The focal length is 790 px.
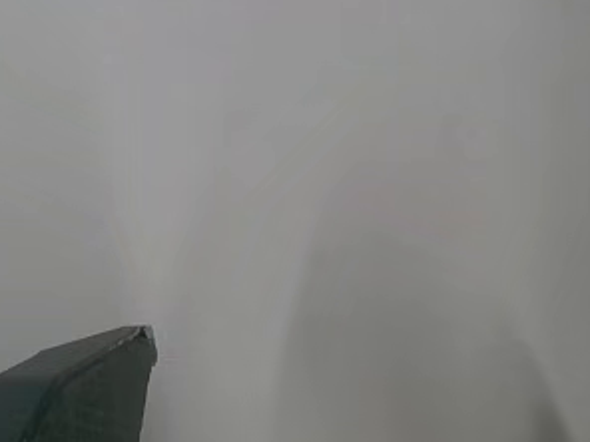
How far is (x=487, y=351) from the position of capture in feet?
0.422

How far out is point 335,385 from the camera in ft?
0.414

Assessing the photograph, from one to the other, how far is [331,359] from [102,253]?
0.151 feet

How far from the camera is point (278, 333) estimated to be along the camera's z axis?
13.2 cm

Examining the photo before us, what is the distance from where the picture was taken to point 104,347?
3.42 inches

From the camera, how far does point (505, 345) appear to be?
0.417 feet

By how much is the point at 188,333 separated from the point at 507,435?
5.5cm

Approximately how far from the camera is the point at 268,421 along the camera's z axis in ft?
0.404

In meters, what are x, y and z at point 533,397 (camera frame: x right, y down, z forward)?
(0.038, 0.028, 0.121)

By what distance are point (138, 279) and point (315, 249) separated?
3.2cm

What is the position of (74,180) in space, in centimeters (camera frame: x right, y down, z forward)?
(-4.1, -0.7, 15.4)

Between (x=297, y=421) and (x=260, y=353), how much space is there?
0.53 inches

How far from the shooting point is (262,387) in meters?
0.127

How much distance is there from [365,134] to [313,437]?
0.206ft

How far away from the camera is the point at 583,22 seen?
0.561 ft

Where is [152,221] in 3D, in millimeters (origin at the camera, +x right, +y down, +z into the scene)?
(-26, 1, 147)

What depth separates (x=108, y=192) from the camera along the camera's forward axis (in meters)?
0.152
